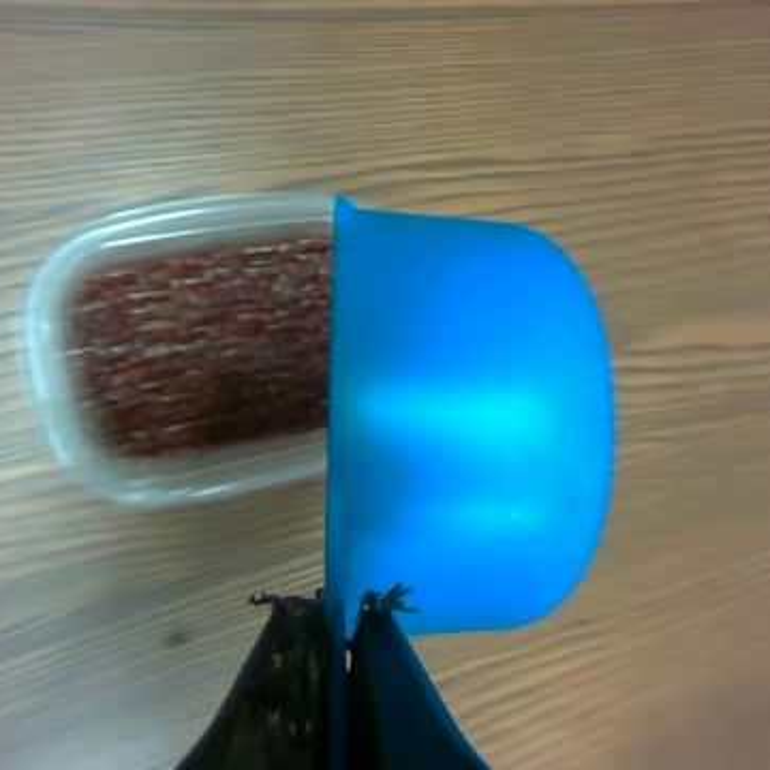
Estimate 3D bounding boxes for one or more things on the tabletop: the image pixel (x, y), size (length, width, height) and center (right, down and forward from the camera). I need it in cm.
1. clear plastic container: [157, 232]; [13.4, 12.7, 7.3]; [-8.5, -0.8, 30.8] cm

